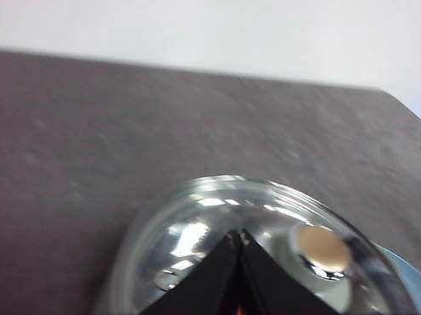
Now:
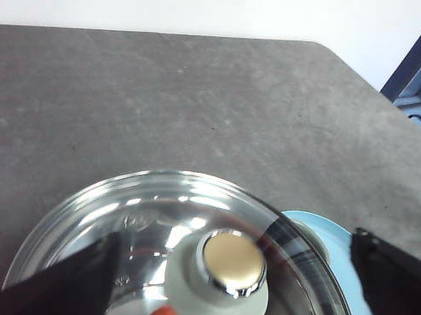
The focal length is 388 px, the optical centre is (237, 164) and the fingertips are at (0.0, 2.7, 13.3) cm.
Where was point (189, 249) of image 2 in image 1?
[279, 238]
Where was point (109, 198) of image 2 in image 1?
[210, 194]
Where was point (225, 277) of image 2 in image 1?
[315, 261]
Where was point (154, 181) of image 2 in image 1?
[245, 187]
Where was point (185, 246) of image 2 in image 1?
[275, 237]
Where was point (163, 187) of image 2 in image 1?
[252, 194]
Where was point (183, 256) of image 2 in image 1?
[275, 244]
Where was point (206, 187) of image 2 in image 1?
[288, 199]
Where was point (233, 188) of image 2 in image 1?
[313, 203]
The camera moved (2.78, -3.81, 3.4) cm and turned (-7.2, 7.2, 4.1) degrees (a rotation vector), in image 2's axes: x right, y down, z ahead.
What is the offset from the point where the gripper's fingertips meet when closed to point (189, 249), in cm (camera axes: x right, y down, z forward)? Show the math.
Match in image 1: (279, 238)
Lens distortion: small
With the camera's turn undone = (279, 238) rotated by (7.2, -7.2, -4.1) degrees = (233, 187)
Disparity in y = 187 − 249 = -62 px
Pixels from centre = 187 − 164 = 23 px
Depth = (focal length × move down − pixels from centre × move ahead) ÷ disparity = (388 × (-3.81) − 23 × 3.4) ÷ (-62) = (-1478.28 − 78.2) ÷ (-62) = -1556.48 ÷ (-62) = 25.1 cm
Right of the camera = (x − centre x) × depth ÷ focal length = (189 − 237) × 25.1 ÷ 388 = -3.1 cm
Down from the camera = (y − centre y) × depth ÷ focal length = (249 − 164) × 25.1 ÷ 388 = 5.5 cm
From the fingertips = (right, down, depth) − fingertips = (-3.1, 5.5, 25.1) − (0.0, 2.7, 13.3) = (-3.1, 2.8, 11.8) cm
Would closing now pinch that exact spot? no
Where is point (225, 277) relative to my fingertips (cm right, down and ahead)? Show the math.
Match in image 1: (315, 261)
Lens distortion: small
With the camera's turn undone = (315, 261) rotated by (7.2, -7.2, -4.1) degrees = (269, 205)
Disparity in y = 205 − 277 = -72 px
Pixels from centre = 205 − 164 = 41 px
Depth = (focal length × move down − pixels from centre × move ahead) ÷ disparity = (388 × (-3.81) − 41 × 3.4) ÷ (-72) = (-1478.28 − 139.4) ÷ (-72) = -1617.68 ÷ (-72) = 22.5 cm
Right of the camera = (x − centre x) × depth ÷ focal length = (225 − 237) × 22.5 ÷ 388 = -0.7 cm
Down from the camera = (y − centre y) × depth ÷ focal length = (277 − 164) × 22.5 ÷ 388 = 6.6 cm
From the fingertips = (right, down, depth) − fingertips = (-0.7, 6.6, 22.5) − (0.0, 2.7, 13.3) = (-0.7, 3.9, 9.2) cm
Would closing now pinch that exact spot? no
